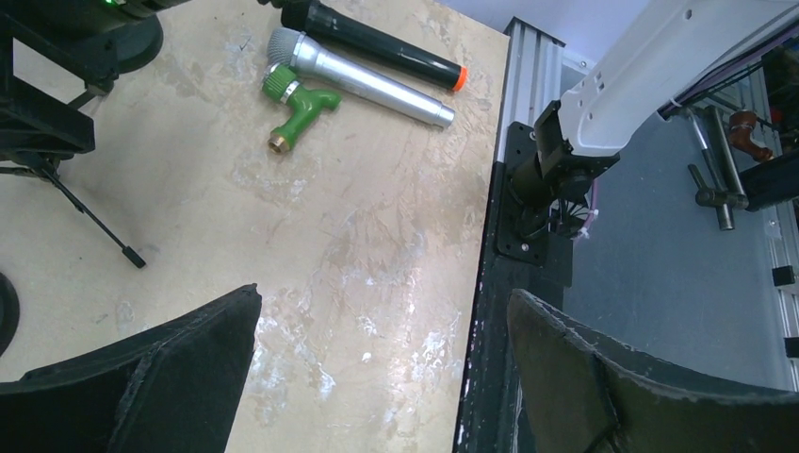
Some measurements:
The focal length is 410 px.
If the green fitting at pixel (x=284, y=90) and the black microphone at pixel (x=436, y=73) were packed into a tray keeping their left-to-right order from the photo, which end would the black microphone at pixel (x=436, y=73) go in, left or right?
right
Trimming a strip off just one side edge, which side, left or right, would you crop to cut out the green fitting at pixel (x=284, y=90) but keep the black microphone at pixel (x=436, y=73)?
left
